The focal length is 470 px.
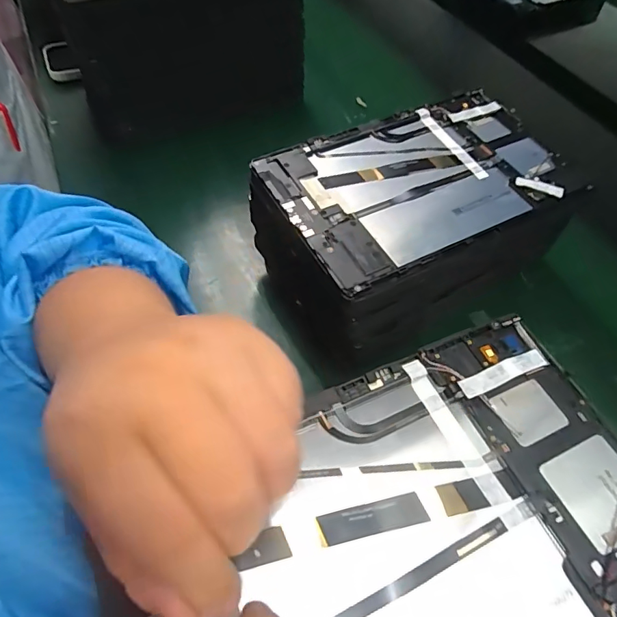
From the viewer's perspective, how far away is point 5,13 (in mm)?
979

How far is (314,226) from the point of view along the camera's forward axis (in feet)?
1.091

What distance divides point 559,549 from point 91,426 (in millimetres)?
194

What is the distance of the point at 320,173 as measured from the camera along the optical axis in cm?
36.8

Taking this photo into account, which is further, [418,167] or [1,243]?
[418,167]

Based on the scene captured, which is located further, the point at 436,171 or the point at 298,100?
the point at 298,100

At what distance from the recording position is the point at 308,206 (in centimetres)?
34.5

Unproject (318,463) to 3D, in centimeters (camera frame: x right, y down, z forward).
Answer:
(0.5, 7.1, 21.6)

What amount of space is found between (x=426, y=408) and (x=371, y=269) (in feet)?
0.366

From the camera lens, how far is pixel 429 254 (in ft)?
1.063

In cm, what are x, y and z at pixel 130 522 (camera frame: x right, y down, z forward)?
(-4.5, 5.4, 11.8)

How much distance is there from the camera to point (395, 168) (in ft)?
1.234

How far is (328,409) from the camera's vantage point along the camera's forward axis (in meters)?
0.229

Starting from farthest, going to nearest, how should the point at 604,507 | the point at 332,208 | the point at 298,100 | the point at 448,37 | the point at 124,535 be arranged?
the point at 448,37 > the point at 298,100 > the point at 332,208 > the point at 604,507 > the point at 124,535

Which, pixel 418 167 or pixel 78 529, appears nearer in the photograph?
pixel 78 529

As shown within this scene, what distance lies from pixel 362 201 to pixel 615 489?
0.235 meters

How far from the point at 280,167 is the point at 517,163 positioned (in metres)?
0.195

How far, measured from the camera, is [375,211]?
351 millimetres

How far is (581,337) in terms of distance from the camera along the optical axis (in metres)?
0.420

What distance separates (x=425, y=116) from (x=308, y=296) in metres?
0.189

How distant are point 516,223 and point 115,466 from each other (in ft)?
1.055

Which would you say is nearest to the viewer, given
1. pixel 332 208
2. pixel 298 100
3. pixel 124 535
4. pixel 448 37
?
pixel 124 535

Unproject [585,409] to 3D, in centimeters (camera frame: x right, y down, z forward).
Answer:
(14.0, 5.1, 23.8)
